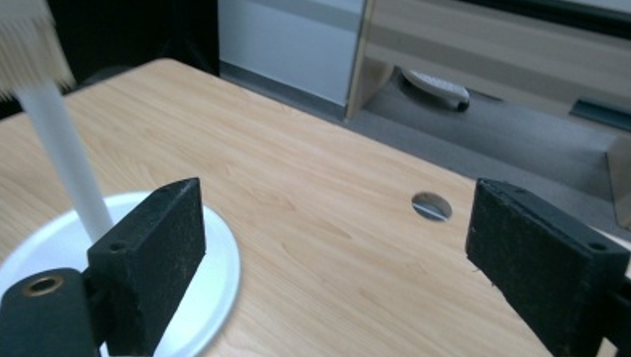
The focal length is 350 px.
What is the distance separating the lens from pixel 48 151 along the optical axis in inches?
8.07

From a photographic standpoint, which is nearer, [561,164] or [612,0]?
[612,0]

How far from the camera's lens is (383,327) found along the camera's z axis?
1.018 feet

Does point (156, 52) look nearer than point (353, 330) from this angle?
No

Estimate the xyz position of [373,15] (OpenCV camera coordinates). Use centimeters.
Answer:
(23.6, -66.2, 140.3)

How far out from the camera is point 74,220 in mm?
341

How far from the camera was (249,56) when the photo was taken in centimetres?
178.7

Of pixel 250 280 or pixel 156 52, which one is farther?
pixel 156 52

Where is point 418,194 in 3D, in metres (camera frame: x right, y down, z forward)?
(0.131, 0.020, 0.447)

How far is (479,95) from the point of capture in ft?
6.850

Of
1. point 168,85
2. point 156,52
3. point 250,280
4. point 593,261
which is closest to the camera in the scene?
point 593,261

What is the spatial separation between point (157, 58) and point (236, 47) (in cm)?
43.7

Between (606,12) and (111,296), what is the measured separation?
134.2cm

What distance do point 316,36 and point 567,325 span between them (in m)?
1.619

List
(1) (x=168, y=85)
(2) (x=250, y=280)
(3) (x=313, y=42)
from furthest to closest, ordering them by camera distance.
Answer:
(3) (x=313, y=42) > (1) (x=168, y=85) > (2) (x=250, y=280)

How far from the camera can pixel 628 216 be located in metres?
1.364

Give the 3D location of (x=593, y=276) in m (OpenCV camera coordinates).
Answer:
(0.051, 0.018, 0.065)

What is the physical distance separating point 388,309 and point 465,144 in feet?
5.018

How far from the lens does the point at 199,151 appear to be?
0.459 m

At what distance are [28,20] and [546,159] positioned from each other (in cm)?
194.2

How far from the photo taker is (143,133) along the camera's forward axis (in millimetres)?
474

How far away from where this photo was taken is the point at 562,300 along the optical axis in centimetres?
7.0

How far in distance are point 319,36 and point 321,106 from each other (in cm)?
34.5
